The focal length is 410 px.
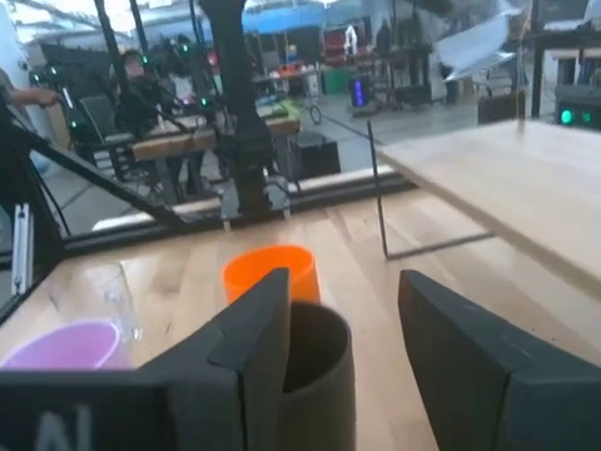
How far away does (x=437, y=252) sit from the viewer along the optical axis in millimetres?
524

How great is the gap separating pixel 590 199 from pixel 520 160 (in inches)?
4.07

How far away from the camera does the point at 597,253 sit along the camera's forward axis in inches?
7.55

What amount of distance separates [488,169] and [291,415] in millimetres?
260

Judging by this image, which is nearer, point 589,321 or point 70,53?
point 589,321

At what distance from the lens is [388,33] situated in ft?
12.733

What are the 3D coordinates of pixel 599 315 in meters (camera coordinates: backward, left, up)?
(-0.363, -0.276, -0.083)

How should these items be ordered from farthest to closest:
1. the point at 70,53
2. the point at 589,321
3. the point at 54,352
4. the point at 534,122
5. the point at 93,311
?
the point at 70,53 → the point at 534,122 → the point at 93,311 → the point at 589,321 → the point at 54,352

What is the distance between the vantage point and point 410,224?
61.9 centimetres

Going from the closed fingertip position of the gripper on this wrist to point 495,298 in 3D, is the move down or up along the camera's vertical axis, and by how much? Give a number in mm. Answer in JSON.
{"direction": "down", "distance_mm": 57}

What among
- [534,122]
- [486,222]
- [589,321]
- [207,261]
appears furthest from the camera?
[207,261]

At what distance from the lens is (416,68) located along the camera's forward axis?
4.005 meters

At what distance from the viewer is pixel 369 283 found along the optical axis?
0.482 metres

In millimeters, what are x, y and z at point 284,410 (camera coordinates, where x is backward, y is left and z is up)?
(-170, 6, -78)

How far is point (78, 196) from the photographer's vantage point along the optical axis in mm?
778

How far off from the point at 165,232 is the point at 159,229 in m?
0.012

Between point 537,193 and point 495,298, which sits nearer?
point 537,193

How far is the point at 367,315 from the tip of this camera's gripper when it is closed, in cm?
33.0

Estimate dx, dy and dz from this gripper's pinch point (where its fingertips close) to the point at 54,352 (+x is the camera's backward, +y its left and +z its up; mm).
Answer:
(-215, 208, -82)

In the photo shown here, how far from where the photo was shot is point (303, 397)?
171mm

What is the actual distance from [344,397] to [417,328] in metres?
0.111

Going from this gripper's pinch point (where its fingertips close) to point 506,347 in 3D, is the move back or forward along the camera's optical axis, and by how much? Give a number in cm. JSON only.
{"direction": "back", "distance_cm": 4.5}

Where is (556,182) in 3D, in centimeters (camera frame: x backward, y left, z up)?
(-28.1, -18.2, 3.1)

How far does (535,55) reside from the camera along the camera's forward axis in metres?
3.504

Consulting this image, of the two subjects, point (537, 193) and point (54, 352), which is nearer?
point (537, 193)

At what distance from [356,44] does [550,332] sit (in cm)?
398.7

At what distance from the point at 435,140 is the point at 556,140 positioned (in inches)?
4.82
